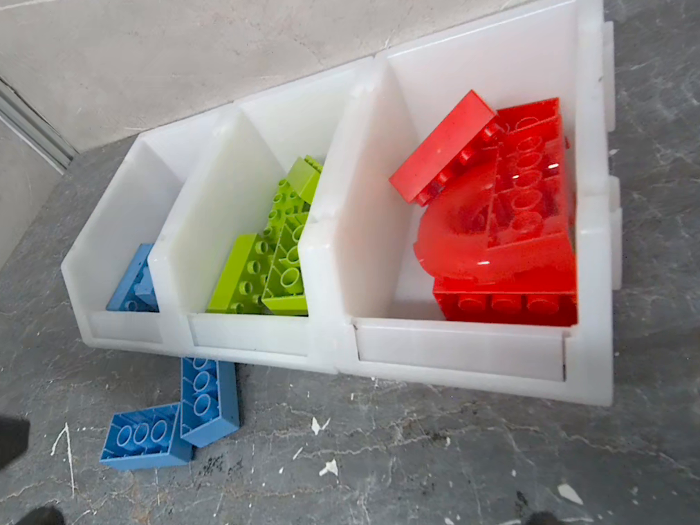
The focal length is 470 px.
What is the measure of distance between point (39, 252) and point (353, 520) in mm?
557

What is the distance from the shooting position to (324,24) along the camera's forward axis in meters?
0.478

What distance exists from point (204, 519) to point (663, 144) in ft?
1.056

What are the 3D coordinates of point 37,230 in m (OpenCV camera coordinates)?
(-0.451, -0.043, 0.619)

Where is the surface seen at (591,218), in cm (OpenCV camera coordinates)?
(8.4, -1.4, 17.7)

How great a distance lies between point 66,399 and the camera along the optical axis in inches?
15.01

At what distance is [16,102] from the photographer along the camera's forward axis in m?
0.690

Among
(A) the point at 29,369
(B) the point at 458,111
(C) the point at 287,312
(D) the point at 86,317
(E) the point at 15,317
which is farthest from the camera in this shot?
(E) the point at 15,317

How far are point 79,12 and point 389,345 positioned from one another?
0.572m

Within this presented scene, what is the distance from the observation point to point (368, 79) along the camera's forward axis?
0.287 m

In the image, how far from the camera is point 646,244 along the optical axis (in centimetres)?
24.6

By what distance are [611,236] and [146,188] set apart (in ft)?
1.196

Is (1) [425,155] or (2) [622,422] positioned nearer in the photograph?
(2) [622,422]

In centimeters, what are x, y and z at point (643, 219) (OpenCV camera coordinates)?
(14.5, -2.0, 25.4)

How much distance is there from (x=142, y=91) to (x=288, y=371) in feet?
1.629

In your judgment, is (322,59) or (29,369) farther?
(322,59)

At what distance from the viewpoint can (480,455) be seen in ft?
0.735

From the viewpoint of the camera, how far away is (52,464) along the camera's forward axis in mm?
344

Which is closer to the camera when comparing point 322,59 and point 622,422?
point 622,422

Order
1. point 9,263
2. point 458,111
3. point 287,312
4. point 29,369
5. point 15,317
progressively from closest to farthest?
point 458,111 → point 287,312 → point 29,369 → point 15,317 → point 9,263

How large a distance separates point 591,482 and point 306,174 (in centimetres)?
23.1

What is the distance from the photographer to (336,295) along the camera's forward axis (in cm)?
23.1

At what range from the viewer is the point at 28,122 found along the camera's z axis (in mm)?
707
